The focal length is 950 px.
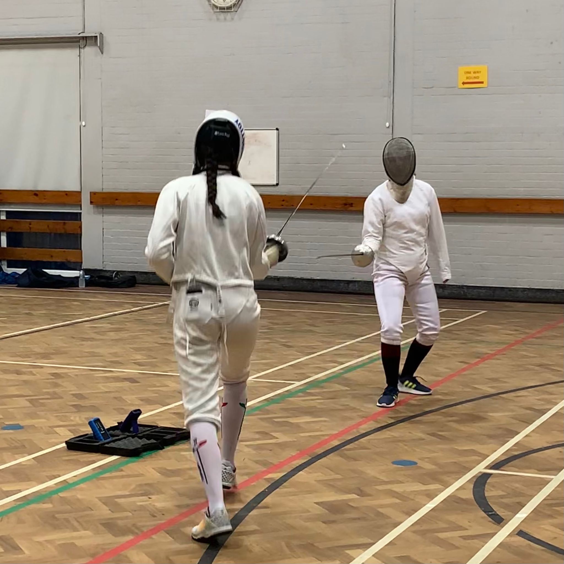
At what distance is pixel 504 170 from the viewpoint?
32.8 feet

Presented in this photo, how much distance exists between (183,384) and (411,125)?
7.67 m

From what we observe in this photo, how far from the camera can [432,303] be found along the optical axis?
536cm

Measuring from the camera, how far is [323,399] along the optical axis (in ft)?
17.5

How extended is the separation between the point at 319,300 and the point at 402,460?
6.07 meters

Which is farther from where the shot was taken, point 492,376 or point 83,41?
point 83,41

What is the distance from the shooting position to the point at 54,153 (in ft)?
38.1

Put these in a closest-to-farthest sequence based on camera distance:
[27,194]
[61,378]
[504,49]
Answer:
[61,378], [504,49], [27,194]

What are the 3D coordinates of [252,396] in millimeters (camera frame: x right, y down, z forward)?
(-169, 652, 5402)

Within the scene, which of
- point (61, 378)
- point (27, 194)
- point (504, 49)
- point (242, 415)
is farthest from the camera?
point (27, 194)

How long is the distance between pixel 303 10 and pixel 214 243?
8005mm

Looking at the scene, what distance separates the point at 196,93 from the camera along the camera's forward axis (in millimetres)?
10984

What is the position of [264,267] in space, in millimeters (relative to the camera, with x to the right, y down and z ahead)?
(-60, -49, 3246)

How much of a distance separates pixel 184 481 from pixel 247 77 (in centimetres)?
764

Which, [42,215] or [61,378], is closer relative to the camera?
[61,378]

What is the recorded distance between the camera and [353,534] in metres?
3.19

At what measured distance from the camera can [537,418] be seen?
4.88 meters

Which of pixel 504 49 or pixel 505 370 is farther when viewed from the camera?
pixel 504 49

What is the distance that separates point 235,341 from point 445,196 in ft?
24.5

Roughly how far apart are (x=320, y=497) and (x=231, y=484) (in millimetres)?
340

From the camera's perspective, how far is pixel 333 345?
7262mm

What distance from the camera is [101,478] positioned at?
3818 mm

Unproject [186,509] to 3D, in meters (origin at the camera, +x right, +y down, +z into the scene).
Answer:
(-0.35, 0.83, 3.46)
